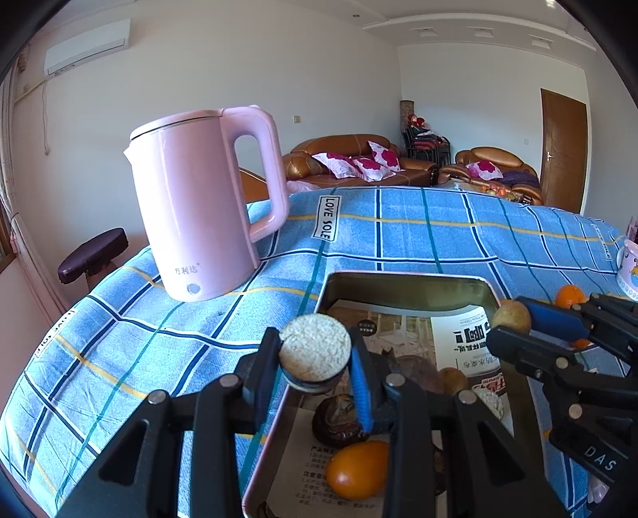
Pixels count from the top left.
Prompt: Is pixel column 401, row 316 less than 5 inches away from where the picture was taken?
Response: No.

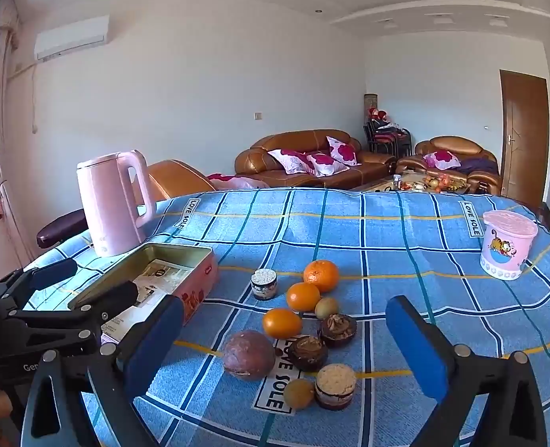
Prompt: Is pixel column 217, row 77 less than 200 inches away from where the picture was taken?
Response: Yes.

